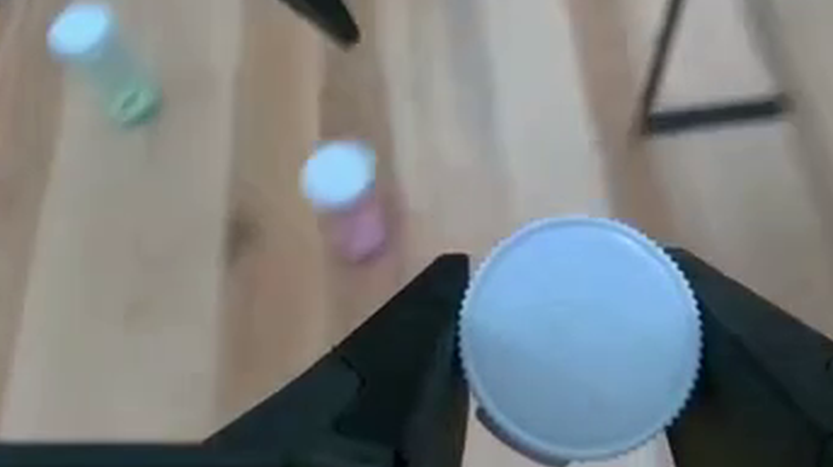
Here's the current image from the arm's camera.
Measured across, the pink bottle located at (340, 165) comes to 25 mm.
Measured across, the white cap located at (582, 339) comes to 26 mm.
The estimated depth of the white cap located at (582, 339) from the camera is 83 mm.
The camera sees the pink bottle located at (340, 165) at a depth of 299 mm.
